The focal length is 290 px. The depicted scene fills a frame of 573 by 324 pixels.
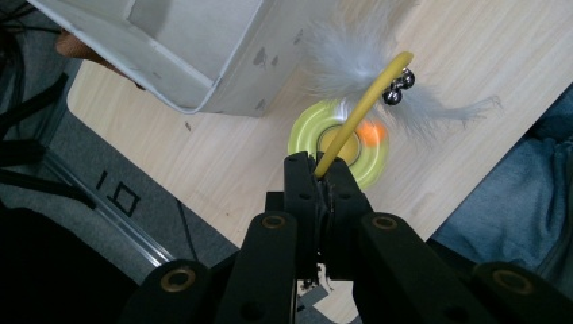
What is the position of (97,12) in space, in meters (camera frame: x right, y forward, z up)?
(-0.261, 0.402, 0.207)

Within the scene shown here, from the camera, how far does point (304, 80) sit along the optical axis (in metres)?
0.411

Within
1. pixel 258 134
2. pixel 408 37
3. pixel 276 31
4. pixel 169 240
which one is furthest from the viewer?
pixel 169 240

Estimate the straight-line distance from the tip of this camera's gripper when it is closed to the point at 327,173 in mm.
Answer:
8

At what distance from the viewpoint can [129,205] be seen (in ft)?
4.160

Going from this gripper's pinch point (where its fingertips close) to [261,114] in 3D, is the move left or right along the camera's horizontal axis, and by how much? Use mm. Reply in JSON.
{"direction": "left", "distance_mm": 46}

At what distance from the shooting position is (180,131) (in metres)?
0.466

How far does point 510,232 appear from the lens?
0.399 meters

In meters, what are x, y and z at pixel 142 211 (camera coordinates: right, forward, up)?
(-0.619, 1.256, -0.211)

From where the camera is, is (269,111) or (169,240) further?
(169,240)

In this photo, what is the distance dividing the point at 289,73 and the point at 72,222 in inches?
55.97

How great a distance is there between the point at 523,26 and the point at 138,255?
4.759 ft

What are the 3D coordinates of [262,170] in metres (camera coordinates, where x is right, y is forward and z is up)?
(-0.036, 0.443, -0.013)

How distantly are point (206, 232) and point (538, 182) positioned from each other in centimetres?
108.8

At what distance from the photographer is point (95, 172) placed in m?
1.285

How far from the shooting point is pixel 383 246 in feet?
0.214

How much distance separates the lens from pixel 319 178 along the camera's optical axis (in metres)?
0.121

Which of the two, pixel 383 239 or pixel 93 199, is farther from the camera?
pixel 93 199

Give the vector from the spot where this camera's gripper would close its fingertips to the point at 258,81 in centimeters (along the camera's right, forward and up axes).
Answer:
(-4.0, 20.7, 9.6)

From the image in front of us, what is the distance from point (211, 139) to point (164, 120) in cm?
8.7

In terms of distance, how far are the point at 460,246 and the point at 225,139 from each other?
401 mm

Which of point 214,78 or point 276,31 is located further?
point 214,78

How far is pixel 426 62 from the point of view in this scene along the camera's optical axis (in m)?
0.373

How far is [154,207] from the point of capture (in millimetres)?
1239

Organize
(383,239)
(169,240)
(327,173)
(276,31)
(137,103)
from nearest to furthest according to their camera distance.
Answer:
(383,239)
(327,173)
(276,31)
(137,103)
(169,240)

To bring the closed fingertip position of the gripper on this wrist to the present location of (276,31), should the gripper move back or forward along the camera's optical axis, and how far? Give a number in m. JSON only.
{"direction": "forward", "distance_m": 0.161}

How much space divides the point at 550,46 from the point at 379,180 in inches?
9.91
